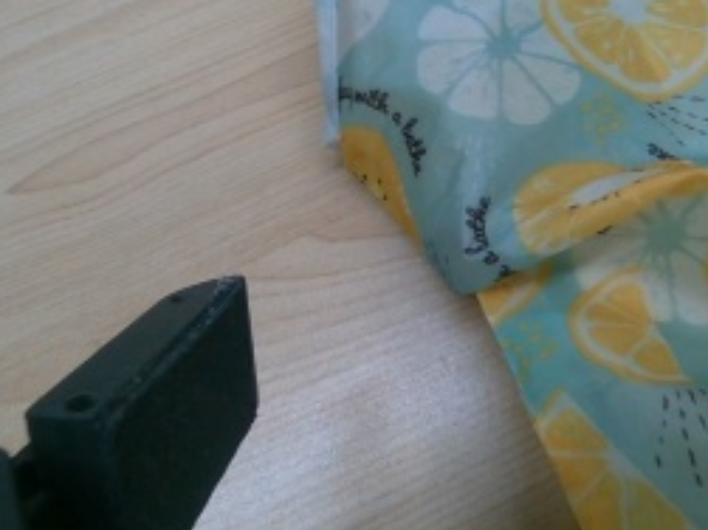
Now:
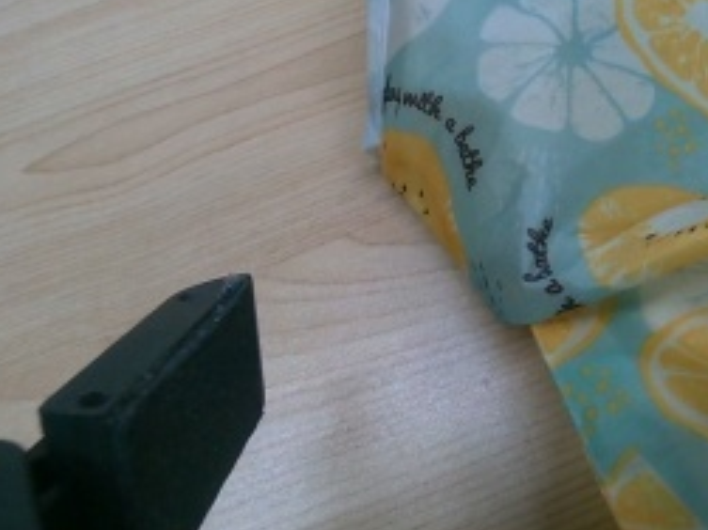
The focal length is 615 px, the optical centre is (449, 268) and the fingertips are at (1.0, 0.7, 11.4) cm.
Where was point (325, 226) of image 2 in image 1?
[290, 226]
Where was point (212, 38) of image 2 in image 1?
[176, 57]
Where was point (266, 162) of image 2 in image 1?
[232, 170]
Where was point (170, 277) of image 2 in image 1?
[149, 282]
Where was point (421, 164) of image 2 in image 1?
[376, 155]
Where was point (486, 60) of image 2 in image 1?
[424, 57]
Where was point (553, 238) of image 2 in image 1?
[491, 215]
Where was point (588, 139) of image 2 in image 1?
[518, 124]
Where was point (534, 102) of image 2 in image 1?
[468, 94]
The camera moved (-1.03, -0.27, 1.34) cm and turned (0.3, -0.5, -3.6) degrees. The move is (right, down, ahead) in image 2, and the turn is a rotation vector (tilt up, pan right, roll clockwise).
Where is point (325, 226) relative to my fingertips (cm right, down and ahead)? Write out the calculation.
Match in image 1: (290, 226)
Lens distortion: small
Without the rotation = (290, 226) rotated by (-0.3, 0.5, 3.6) degrees = (299, 220)
Shift in x = 299 − 325 = -26 px
Pixels from centre = 299 − 449 = -150 px
Depth = (focal length × move right − pixels from centre × move ahead) ÷ shift = (615 × (-1.03) − (-150) × 1.34) ÷ (-26) = (-633.45 − (-201)) ÷ (-26) = -432.45 ÷ (-26) = 16.6 cm
Right of the camera = (x − centre x) × depth ÷ focal length = (325 − 449) × 16.6 ÷ 615 = -3.3 cm
Down from the camera = (y − centre y) × depth ÷ focal length = (226 − 268) × 16.6 ÷ 615 = -1.1 cm
From the fingertips = (right, down, depth) − fingertips = (-3.3, -1.1, 16.6) − (1.0, 0.7, 11.4) = (-4.3, -1.8, 5.2) cm
Is that point where the fingertips would close? no
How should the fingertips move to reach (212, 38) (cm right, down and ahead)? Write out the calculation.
Match in image 1: (176, 57)
Lens distortion: small
Without the rotation = (176, 57) rotated by (-0.3, 0.5, 3.6) degrees = (196, 45)
Shift in x = 196 − 212 = -16 px
Pixels from centre = 196 − 449 = -253 px
Depth = (focal length × move right − pixels from centre × move ahead) ÷ shift = (615 × (-1.03) − (-253) × 1.34) ÷ (-16) = (-633.45 − (-339.02)) ÷ (-16) = -294.43 ÷ (-16) = 18.4 cm
Right of the camera = (x − centre x) × depth ÷ focal length = (212 − 449) × 18.4 ÷ 615 = -7.1 cm
Down from the camera = (y − centre y) × depth ÷ focal length = (38 − 268) × 18.4 ÷ 615 = -6.9 cm
From the fingertips = (right, down, depth) − fingertips = (-7.1, -6.9, 18.4) − (1.0, 0.7, 11.4) = (-8.1, -7.6, 7.0) cm
Is that point where the fingertips would close? no
